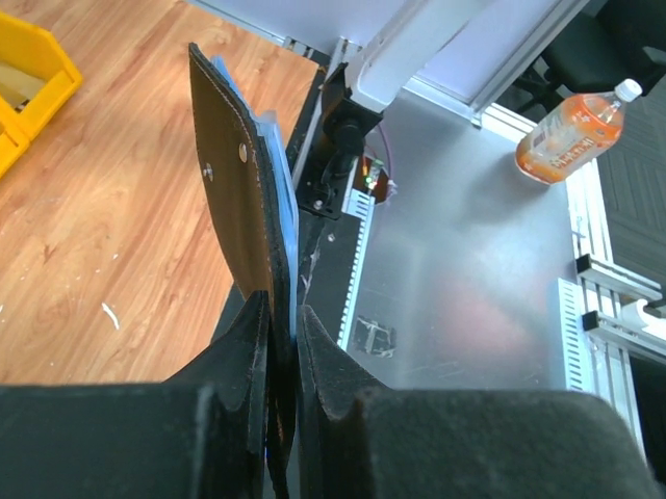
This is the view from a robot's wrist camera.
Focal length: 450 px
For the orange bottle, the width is 10.6 cm.
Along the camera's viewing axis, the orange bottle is 72.1 cm out.
